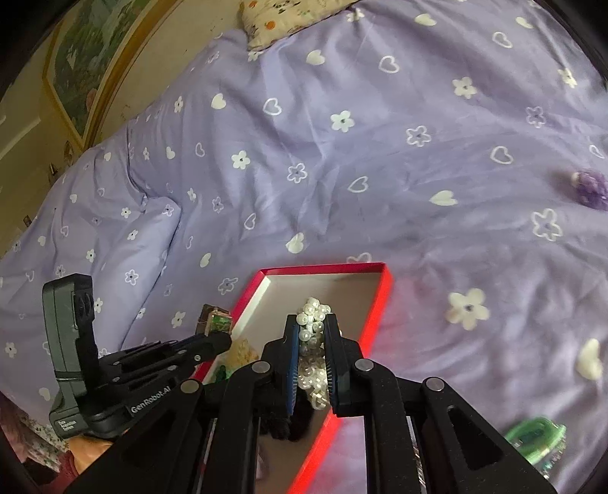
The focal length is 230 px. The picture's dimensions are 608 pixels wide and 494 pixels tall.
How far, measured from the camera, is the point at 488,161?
9.66 inches

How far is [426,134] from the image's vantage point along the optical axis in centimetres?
32.0

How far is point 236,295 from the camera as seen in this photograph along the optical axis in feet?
1.230

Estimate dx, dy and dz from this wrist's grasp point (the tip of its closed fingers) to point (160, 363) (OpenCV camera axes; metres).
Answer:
(-0.110, 0.039, 0.006)

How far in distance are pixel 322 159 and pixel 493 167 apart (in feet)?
1.005

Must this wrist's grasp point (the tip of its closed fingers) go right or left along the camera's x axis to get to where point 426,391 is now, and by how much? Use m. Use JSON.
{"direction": "right", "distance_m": 0.037}

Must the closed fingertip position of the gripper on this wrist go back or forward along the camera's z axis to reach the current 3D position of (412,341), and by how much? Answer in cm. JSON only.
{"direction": "forward", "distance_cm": 5.7}

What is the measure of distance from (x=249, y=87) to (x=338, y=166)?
0.825 feet

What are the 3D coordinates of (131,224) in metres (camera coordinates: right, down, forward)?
(-0.609, -0.125, 0.630)

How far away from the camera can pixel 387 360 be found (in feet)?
0.617

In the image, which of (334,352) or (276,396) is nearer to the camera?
(276,396)

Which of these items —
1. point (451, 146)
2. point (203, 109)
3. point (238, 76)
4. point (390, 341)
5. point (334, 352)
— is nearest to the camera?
point (334, 352)

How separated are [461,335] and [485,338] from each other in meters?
0.022

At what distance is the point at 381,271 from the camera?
0.240 meters

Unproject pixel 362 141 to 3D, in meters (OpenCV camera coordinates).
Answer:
(0.098, -0.216, 0.377)

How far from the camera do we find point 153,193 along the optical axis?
2.261ft

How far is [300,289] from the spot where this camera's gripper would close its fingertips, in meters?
0.187

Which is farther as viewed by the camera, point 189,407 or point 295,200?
point 295,200

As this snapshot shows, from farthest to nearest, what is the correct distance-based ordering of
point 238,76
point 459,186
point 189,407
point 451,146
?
point 238,76, point 451,146, point 459,186, point 189,407

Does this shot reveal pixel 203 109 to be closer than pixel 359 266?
No

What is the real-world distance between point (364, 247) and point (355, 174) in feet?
0.503

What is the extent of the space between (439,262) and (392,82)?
0.335m

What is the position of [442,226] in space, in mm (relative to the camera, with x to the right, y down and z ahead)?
(155, -40, 237)

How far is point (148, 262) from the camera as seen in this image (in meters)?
0.575

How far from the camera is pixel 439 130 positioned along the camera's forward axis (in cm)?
30.6

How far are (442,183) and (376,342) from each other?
231mm

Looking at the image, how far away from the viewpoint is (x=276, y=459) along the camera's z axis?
0.157m
